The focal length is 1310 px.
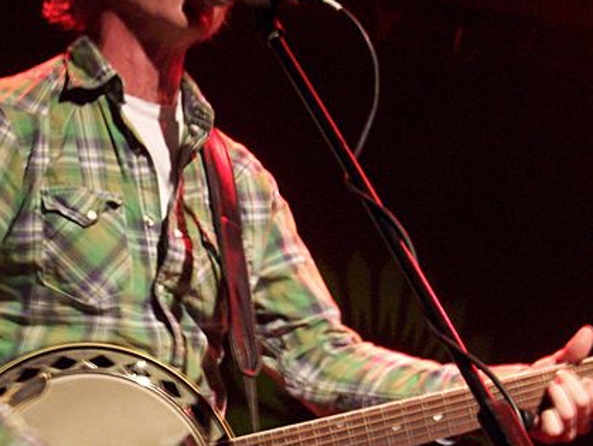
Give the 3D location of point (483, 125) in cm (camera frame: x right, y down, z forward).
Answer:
(101, -53, 720)

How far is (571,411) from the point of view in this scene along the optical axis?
269 cm

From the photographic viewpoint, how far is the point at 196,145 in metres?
3.18

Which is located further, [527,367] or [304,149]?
[304,149]

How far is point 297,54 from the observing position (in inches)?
263

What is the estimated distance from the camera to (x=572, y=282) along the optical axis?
23.9 ft

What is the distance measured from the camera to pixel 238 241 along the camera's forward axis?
10.4 ft

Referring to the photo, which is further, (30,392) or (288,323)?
(288,323)

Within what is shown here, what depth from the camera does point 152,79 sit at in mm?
3216

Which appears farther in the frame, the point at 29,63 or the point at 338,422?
the point at 29,63

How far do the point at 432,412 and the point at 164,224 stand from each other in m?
0.74

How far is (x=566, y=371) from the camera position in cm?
277

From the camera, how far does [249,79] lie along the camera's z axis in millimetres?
6503

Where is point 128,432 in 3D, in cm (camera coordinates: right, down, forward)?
(-36, 44, 274)

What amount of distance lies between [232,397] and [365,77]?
1.86m

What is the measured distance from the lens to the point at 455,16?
23.7 ft

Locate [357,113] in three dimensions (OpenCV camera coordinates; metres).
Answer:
(0.32, -0.57, 6.89)

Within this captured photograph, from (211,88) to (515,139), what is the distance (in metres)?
1.87

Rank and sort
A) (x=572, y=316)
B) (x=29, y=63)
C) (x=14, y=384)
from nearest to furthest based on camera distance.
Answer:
(x=14, y=384) < (x=29, y=63) < (x=572, y=316)

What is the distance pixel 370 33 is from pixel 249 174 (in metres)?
3.74

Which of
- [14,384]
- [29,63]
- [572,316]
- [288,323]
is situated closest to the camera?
[14,384]

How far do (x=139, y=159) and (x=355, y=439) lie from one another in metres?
0.81

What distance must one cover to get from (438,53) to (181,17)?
13.8ft
